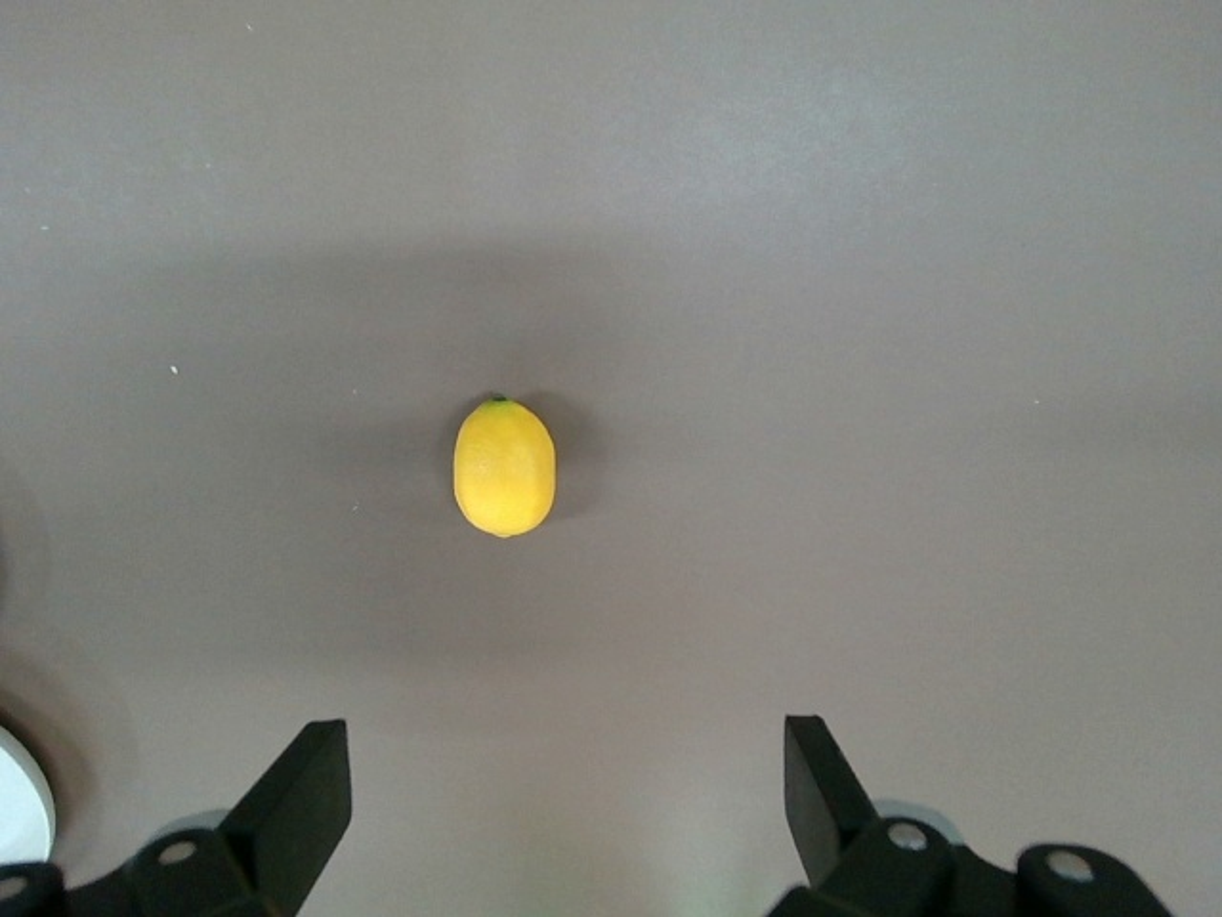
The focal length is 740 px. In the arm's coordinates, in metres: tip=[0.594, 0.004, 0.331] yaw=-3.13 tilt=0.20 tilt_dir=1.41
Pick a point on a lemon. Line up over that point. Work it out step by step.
Lemon: pixel (503, 449)
Spot straight below the gripper: (611, 394)
Error right in the image: about -0.061 m
Error up in the image: about -0.020 m
Image right, in the arm's axes = (cos(yaw), sin(yaw)) = (cos(-3.13), sin(-3.13)) = (-1.000, -0.012)
Image up, in the arm's axes = (-sin(yaw), cos(yaw)) = (0.012, -1.000)
Move = error right * image right + error up * image up = -0.061 * (-1.000, -0.012) + (-0.020) * (0.012, -1.000) = (0.061, 0.021) m
Target = tip + move = (0.594, 0.004) + (0.061, 0.021) = (0.655, 0.025) m
Distance to move = sqrt(0.061^2 + 0.021^2) = 0.065 m
Lined up already (within 0.02 m)? 0.065 >= 0.02, so no
